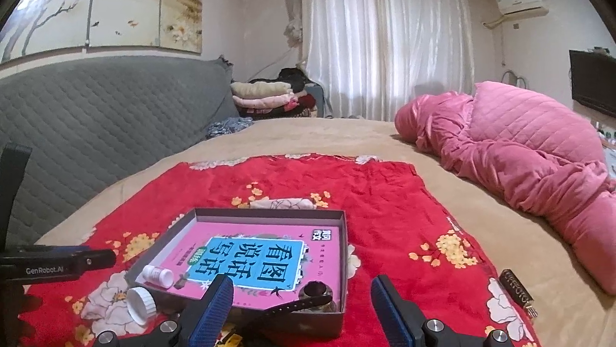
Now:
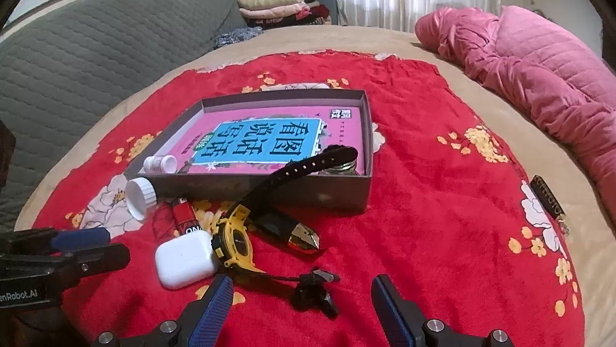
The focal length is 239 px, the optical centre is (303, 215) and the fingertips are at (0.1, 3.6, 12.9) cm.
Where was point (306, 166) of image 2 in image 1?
[289, 307]
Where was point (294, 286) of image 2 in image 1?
out of view
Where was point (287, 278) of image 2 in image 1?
out of view
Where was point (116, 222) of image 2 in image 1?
[117, 320]
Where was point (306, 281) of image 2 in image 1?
out of view
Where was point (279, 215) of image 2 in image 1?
[266, 340]
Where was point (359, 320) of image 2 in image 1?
out of view
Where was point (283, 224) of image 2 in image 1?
out of view
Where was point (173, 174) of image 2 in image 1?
[170, 288]
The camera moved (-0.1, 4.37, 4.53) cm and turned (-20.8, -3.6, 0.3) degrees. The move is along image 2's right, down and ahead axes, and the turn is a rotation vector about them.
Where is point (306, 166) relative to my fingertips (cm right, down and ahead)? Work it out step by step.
In image 1: (289, 307)
Lens distortion: too large to triangulate
Estimated depth ≈ 18.3 cm
Right of the camera = (x - centre x) * depth / focal length = (306 - 303) * 18.3 / 239 = 0.2 cm
Down from the camera = (y - centre y) * depth / focal length = (166 - 215) * 18.3 / 239 = -3.8 cm
From the fingertips = (right, down, depth) - fingertips = (0.2, -3.8, 18.3) - (0.1, 3.6, 12.9) = (0.1, -7.4, 5.4) cm
Between the fingers? no
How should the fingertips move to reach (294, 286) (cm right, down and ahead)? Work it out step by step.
In image 1: out of view, so can't triangulate
Estimated depth ≈ 17.6 cm
Right of the camera ≈ -0.7 cm
Down from the camera ≈ 5.4 cm
From the fingertips = (right, down, depth) - fingertips = (-0.7, 5.4, 17.6) - (0.1, 3.6, 12.9) = (-0.8, 1.8, 4.7) cm
Between the fingers? no
